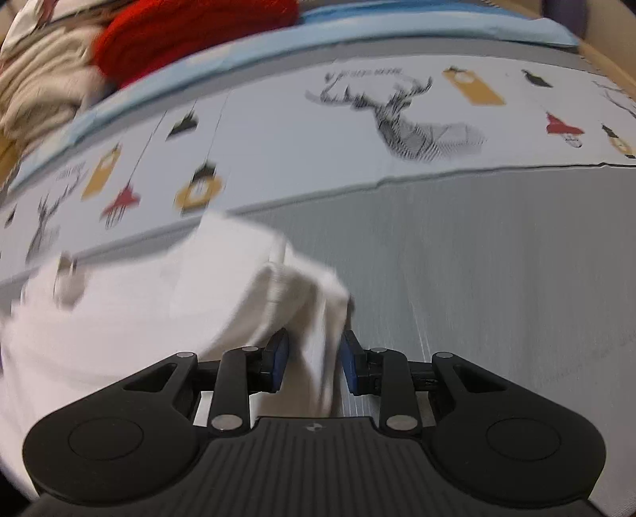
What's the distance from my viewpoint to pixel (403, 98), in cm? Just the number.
33.3
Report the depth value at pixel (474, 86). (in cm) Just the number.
33.5
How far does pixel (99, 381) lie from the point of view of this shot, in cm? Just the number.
17.8
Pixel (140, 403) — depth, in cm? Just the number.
5.7
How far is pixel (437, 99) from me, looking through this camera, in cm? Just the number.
32.4
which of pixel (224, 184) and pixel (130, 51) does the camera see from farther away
pixel (130, 51)
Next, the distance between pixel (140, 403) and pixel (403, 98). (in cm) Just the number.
40.6
